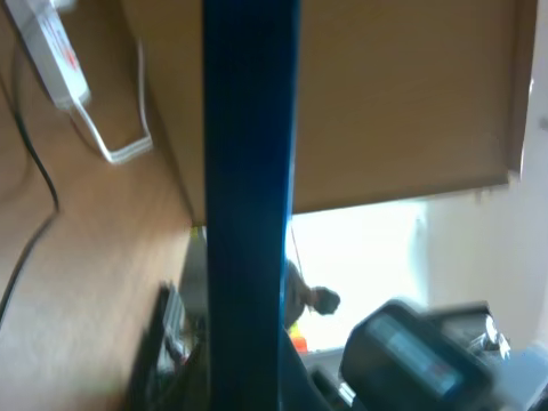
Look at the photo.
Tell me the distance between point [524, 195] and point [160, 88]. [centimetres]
approx 281.3 cm
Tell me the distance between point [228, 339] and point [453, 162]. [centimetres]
approx 91.6 cm
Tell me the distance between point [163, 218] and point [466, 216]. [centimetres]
approx 267.2 cm
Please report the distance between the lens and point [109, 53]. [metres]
I'd estimate 0.610 m.
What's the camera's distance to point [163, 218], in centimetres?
I'd say 71.4 cm.
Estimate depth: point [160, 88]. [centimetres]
Estimated at 79.7 cm.
